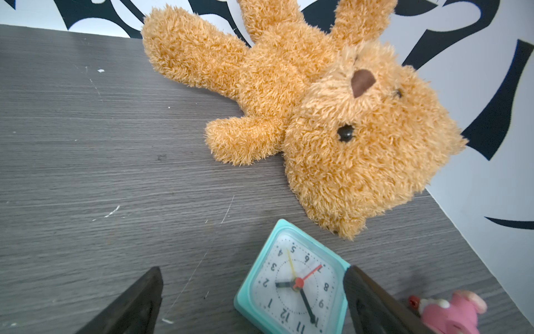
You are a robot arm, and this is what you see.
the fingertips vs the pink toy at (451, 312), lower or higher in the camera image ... Higher.
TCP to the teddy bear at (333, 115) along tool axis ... 3 inches.
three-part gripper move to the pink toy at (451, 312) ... 5 inches to the right, 2 inches down, 0 inches forward.
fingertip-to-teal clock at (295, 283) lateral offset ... 1 inch to the right.
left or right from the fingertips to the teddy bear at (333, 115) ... Right.
